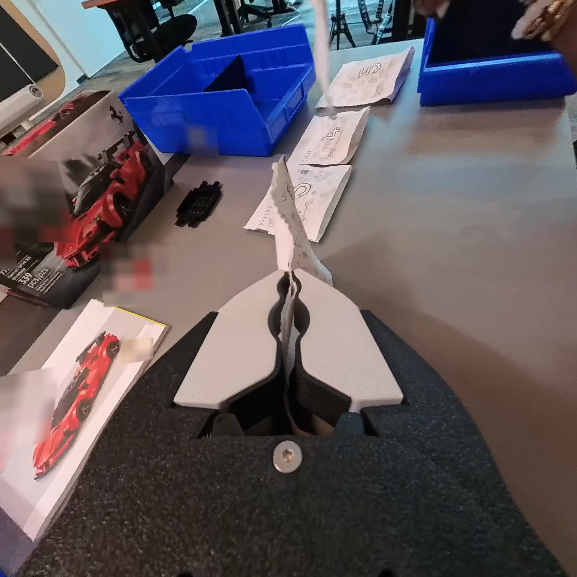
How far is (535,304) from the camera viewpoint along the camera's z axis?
0.689ft

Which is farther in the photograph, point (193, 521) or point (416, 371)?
point (416, 371)

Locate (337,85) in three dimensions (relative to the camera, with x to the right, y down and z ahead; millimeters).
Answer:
(95, -391, 467)

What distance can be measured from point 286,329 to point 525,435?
7.55 inches

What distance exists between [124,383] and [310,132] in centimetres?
45.2

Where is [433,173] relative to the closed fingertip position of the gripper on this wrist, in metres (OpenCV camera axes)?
(0.186, -0.139, 0.167)

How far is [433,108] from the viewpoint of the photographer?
0.378m

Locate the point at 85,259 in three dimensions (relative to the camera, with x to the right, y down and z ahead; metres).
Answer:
(-0.280, -0.039, 0.333)

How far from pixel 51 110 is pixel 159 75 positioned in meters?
4.606

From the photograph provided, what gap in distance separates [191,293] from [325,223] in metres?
0.187

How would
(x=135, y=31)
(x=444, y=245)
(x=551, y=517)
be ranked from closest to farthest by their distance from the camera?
(x=551, y=517)
(x=444, y=245)
(x=135, y=31)

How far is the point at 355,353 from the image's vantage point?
0.254ft

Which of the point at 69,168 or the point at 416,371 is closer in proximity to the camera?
the point at 416,371

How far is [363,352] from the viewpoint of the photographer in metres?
0.078

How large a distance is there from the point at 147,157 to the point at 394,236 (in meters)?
0.382

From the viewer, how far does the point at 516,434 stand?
0.562ft

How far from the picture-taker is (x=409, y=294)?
0.239m

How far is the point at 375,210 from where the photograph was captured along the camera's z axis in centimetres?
30.1

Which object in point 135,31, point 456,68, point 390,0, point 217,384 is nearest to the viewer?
point 217,384

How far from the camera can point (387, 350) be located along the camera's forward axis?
78mm

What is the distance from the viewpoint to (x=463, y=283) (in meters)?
0.232

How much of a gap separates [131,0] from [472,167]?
2641 mm

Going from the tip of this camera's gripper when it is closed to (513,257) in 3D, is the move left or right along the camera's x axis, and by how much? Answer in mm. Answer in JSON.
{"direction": "right", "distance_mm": 219}

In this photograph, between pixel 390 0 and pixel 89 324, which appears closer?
pixel 89 324

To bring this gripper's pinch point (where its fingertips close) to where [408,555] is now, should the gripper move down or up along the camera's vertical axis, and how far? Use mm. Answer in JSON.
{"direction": "down", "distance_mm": 50}

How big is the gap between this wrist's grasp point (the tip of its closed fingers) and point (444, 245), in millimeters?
204

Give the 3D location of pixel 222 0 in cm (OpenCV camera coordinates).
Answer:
(-62.3, -270.8, 227.6)
